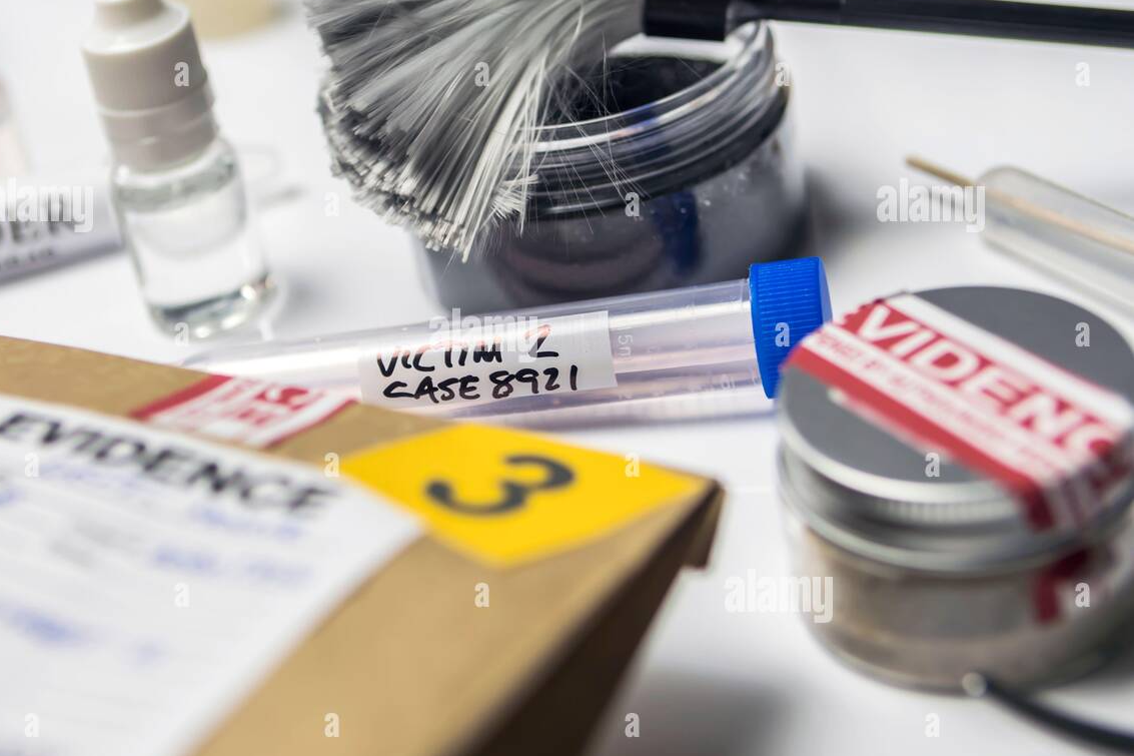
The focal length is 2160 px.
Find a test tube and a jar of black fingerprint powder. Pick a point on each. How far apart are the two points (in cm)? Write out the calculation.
Test tube: at (571, 352), depth: about 34.8 cm
Jar of black fingerprint powder: at (647, 183), depth: about 35.1 cm
Offset across the image: about 3.0 cm
Depth offset = 35.1 - 34.8 = 0.3 cm
Straight-line distance = sqrt(offset across the image^2 + depth offset^2) = sqrt(3.0^2 + 0.3^2) = 3.0 cm
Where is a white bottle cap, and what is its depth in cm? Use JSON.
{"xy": [146, 76], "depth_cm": 35.5}
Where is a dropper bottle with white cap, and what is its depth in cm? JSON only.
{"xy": [172, 165], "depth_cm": 36.9}
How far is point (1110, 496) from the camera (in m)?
0.280
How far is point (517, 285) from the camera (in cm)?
36.1
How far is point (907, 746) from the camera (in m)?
0.292
